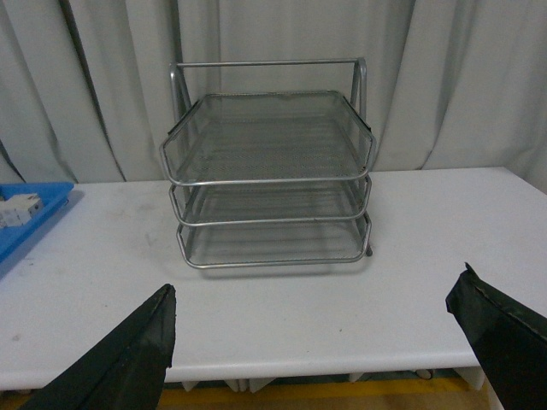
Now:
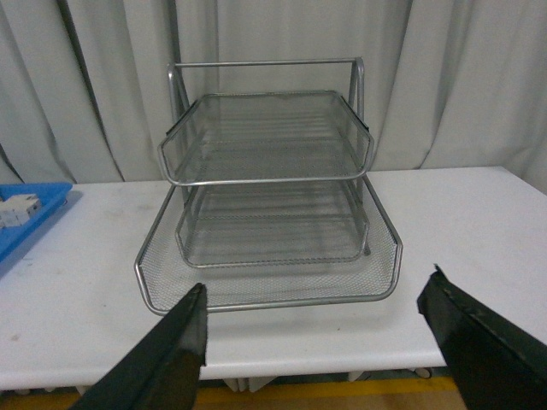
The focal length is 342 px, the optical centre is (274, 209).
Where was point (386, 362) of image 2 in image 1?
[389, 363]
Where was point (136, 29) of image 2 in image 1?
[138, 29]
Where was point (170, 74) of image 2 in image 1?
[172, 74]
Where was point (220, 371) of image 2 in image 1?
[219, 372]
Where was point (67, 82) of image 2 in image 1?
[68, 82]
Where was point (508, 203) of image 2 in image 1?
[511, 204]
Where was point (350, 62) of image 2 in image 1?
[353, 63]
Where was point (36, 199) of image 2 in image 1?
[37, 198]
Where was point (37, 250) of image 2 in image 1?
[38, 250]
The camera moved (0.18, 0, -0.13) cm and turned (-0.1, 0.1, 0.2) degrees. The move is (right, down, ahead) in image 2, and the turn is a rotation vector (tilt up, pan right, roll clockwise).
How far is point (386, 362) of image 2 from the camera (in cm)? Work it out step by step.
In image 1: (389, 363)
Lens distortion: small
Corrected for the turn = (389, 363) rotated by (0.1, -0.1, -0.2) degrees = (389, 362)
Shift in x = 389 - 386 = 3 px, too small to triangulate
Depth by eye ~ 37.2 cm
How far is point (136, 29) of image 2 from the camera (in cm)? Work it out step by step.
In image 1: (138, 29)
Lens distortion: small
Corrected for the turn = (138, 29) rotated by (0.1, -0.1, -0.2) degrees = (137, 29)
Shift in x = 137 - 136 = 1 px, too small to triangulate
Depth by eye ~ 57.8 cm
